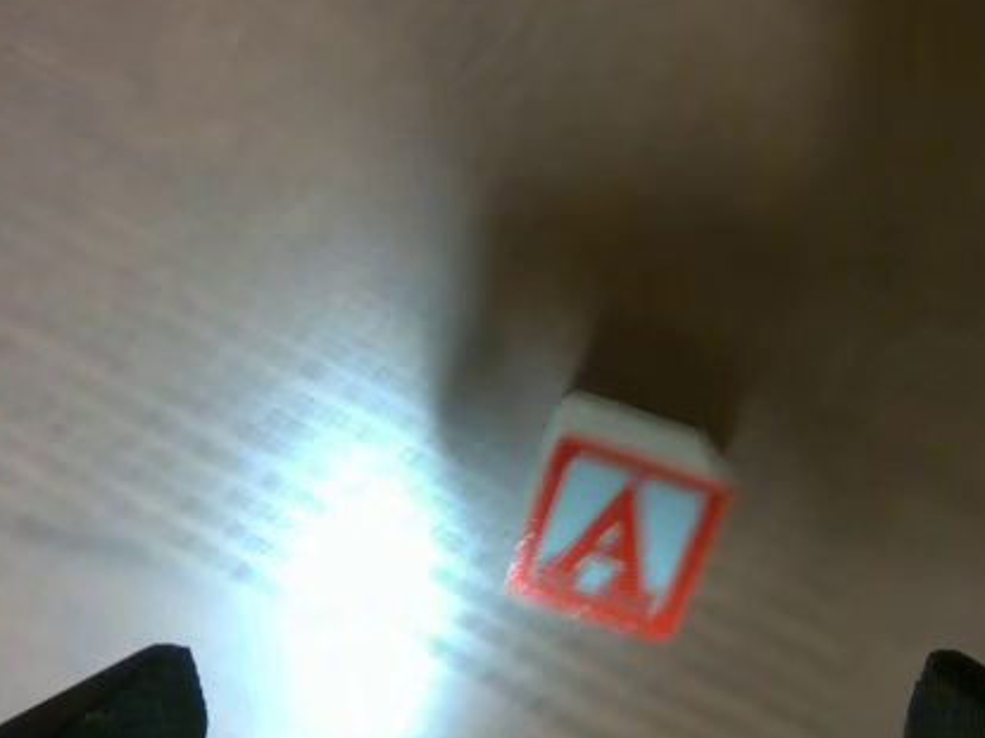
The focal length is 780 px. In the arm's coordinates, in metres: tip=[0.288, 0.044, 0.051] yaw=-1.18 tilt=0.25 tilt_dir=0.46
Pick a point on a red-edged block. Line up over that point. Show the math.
Red-edged block: at (624, 520)
Where the gripper would land: (546, 581)
Offset right in the image ≈ 0.012 m
Offset up in the image ≈ 0.011 m
Image right, in the arm's axes = (cos(yaw), sin(yaw)) = (cos(-1.18), sin(-1.18)) = (0.381, -0.925)
Image up, in the arm's axes = (-sin(yaw), cos(yaw)) = (0.925, 0.381)
Move = offset right × image right + offset up × image up = 0.012 × (0.381, -0.925) + 0.011 × (0.925, 0.381) = (0.015, -0.007) m
New position = tip + move = (0.288, 0.044) + (0.015, -0.007) = (0.303, 0.037) m
Length of the move = √(0.015² + (-0.007)²) = 0.017 m
Lined up already (within 0.02 m)? 0.017 < 0.02, so yes
